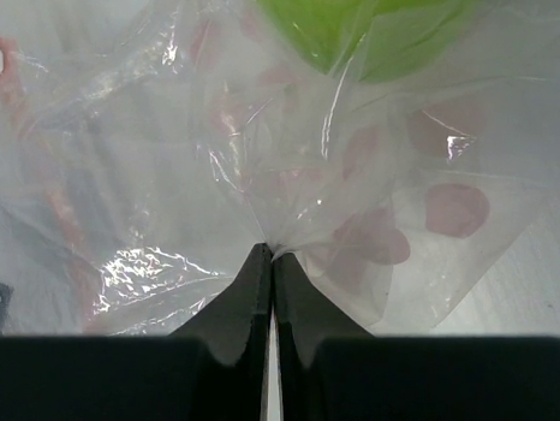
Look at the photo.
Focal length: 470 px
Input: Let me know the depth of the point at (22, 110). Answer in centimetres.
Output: 35.1cm
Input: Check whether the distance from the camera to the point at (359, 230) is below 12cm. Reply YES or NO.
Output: NO
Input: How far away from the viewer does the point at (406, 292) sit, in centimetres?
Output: 22.1cm
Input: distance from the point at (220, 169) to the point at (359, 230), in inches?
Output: 3.4in
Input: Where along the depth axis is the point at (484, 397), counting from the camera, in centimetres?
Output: 3.2cm
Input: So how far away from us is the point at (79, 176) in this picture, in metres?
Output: 0.336m
